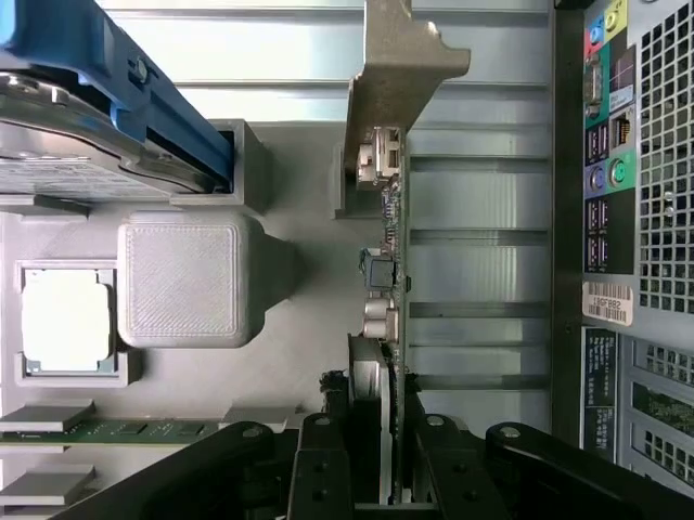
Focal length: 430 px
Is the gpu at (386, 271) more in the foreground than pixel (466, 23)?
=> yes
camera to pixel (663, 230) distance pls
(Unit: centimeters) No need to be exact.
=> 16 cm
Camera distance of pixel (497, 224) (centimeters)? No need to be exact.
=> 23 cm
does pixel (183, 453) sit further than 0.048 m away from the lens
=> yes
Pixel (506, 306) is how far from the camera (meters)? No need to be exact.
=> 0.23 m
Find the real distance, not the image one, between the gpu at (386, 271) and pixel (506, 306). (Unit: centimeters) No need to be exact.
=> 12 cm
